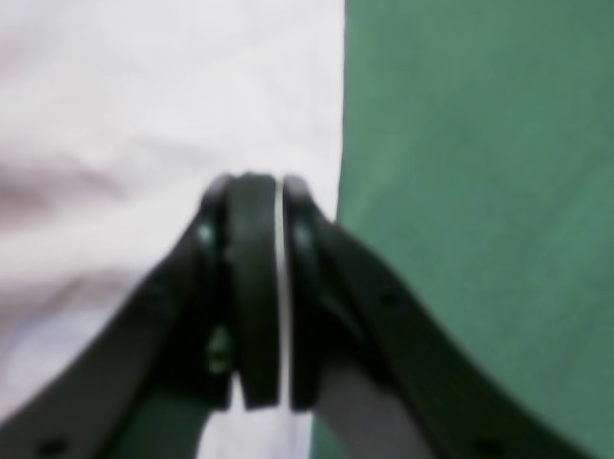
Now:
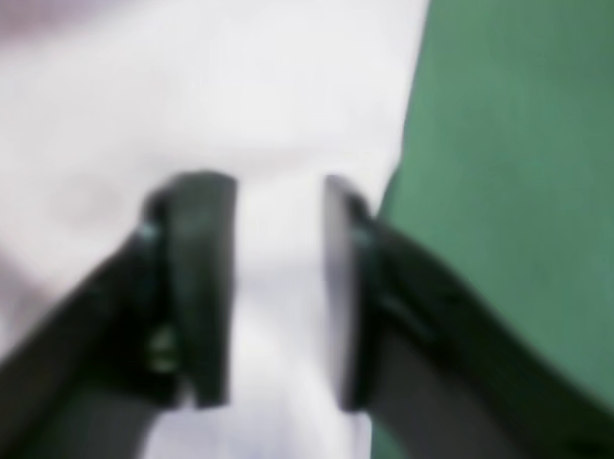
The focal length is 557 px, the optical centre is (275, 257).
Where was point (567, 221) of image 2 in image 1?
[482, 80]
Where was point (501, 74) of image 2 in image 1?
out of view
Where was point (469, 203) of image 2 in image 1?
[393, 66]
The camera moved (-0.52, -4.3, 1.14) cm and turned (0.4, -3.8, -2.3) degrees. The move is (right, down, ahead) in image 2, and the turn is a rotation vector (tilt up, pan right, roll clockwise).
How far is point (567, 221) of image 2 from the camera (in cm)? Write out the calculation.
Same point in image 1: (482, 80)
Lens distortion: small
With the camera's turn undone = (482, 80) rotated by (-0.4, 3.8, 2.3) degrees = (532, 89)
Shift in y = 89 - 221 = -132 px
Pixels from centre = 89 - 257 = -168 px
Depth = (focal length * move down - pixels from centre * move ahead) / shift = (557 * (-4.3) - (-168) * 1.14) / (-132) = (-2395.1 - (-191.52)) / (-132) = -2203.58 / (-132) = 16.7 cm
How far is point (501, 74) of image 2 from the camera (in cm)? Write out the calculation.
Same point in image 1: out of view, so can't triangulate
Depth ~ 17.1 cm
